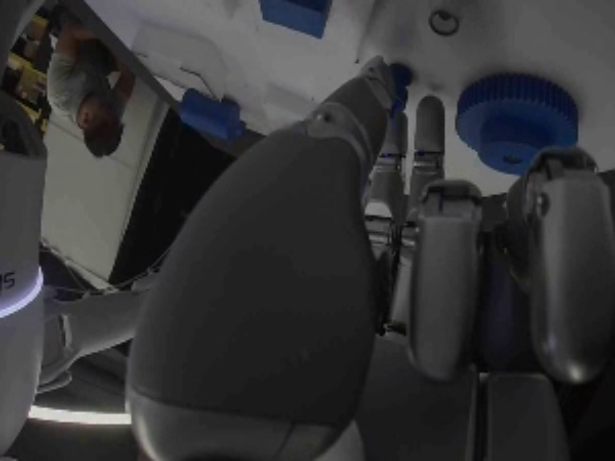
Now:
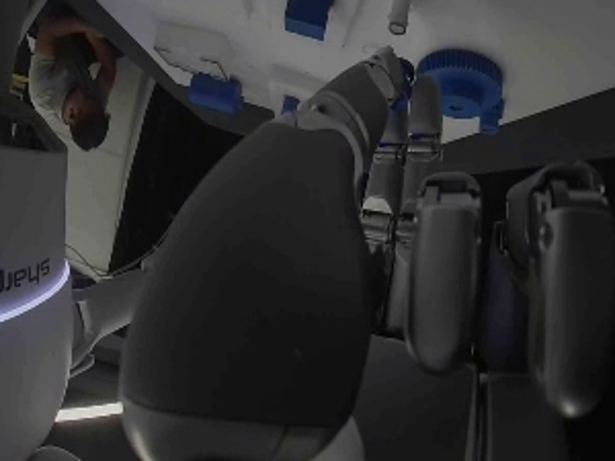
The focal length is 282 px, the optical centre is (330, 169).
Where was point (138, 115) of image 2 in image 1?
[152, 131]
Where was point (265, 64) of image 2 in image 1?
[262, 84]
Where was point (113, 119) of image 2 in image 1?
[127, 130]
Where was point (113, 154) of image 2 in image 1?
[125, 164]
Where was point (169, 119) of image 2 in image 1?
[183, 139]
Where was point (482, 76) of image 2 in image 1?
[553, 114]
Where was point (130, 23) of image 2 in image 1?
[112, 23]
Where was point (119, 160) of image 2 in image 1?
[131, 172]
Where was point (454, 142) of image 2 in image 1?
[488, 197]
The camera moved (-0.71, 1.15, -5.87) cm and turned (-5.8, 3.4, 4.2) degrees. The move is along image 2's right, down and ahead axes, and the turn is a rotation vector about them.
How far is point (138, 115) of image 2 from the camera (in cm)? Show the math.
In image 1: (152, 131)
Lens distortion: too large to triangulate
Depth by eye ≈ 143.0 cm
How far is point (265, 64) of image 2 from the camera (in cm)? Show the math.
In image 1: (262, 84)
Lens distortion: too large to triangulate
Depth by eye ≈ 26.1 cm
